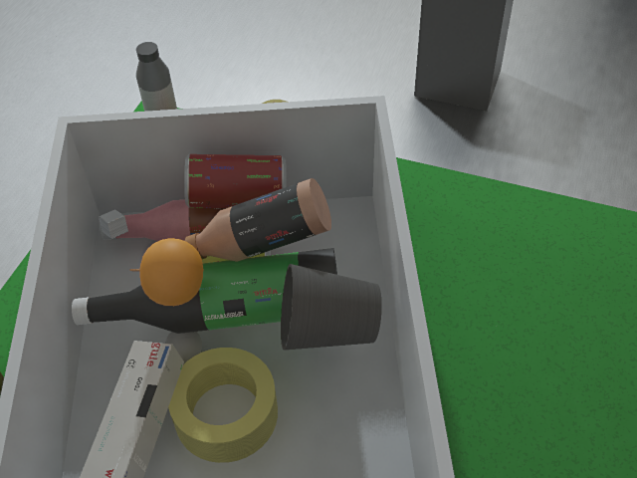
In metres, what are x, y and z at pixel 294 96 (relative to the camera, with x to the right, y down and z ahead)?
(-0.069, -0.406, 2.308)

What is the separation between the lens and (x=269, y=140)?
3.372ft

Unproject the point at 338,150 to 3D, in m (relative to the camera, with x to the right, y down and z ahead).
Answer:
(0.026, -0.114, 1.049)

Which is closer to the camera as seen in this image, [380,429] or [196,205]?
[380,429]

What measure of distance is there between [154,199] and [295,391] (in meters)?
0.343

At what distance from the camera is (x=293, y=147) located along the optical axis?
1.040 meters

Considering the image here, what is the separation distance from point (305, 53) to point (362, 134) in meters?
1.467

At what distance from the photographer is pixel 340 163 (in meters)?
1.068

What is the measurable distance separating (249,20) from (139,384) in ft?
6.230

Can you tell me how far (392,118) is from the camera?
223.7 cm

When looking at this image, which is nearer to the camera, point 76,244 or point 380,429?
point 380,429

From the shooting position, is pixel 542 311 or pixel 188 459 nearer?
pixel 188 459

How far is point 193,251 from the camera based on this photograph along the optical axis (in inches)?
33.33

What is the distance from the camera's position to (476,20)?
2037 mm

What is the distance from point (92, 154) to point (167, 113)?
118mm

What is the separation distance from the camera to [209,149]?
1.033 m

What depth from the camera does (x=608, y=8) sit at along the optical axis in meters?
2.535

